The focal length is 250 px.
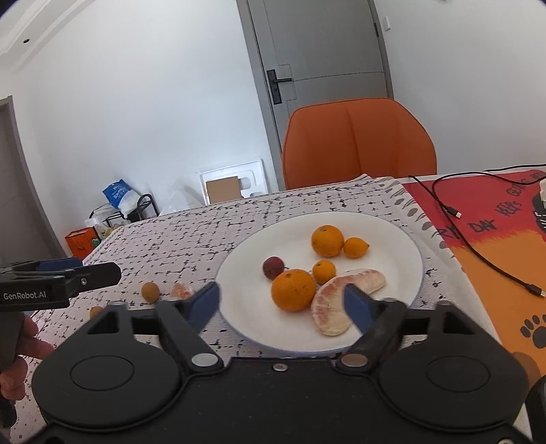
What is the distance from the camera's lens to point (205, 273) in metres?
0.322

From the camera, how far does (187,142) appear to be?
1.663 metres

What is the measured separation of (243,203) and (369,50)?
1.490m

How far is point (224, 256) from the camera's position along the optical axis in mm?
348

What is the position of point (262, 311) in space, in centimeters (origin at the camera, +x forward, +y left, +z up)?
(24.0, 1.8, -8.4)

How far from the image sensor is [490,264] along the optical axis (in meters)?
0.220

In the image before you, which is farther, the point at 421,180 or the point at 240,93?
the point at 240,93

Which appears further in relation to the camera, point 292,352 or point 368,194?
point 368,194

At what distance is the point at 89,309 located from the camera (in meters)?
0.289

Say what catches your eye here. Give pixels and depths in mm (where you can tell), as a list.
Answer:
- red mat [484, 219]: 298 mm
- dark red lychee [273, 267]
- plate [403, 246]: 239 mm
- peeled wedge [338, 301]
- small orange [324, 272]: 249 mm
- big orange [293, 289]: 219 mm

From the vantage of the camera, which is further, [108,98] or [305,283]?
[108,98]

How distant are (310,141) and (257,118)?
1.018m

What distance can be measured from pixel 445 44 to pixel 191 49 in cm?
150.0

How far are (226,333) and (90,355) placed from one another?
19.6 cm

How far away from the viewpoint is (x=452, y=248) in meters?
0.268

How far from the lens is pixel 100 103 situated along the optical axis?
58.59 inches

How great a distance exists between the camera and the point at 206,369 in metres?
0.052

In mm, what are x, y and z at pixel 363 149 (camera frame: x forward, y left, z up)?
(738, -259, 235)
